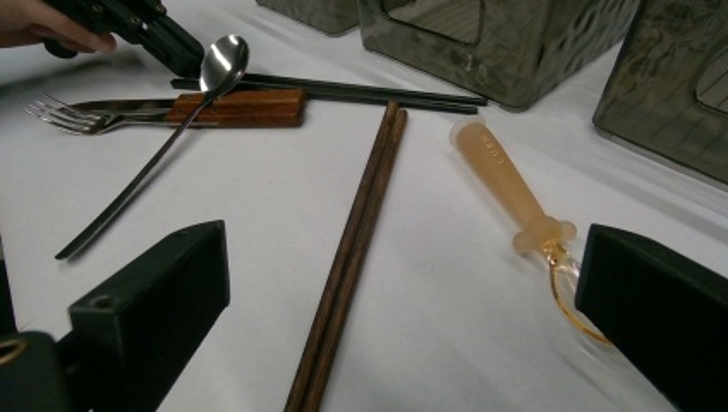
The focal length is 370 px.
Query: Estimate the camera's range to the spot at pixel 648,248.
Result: 7.7 centimetres.
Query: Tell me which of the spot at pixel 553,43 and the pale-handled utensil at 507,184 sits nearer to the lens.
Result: The pale-handled utensil at 507,184.
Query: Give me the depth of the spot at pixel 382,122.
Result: 22.3 centimetres.
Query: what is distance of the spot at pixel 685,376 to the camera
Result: 6.8 centimetres.
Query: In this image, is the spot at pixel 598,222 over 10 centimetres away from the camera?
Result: Yes.
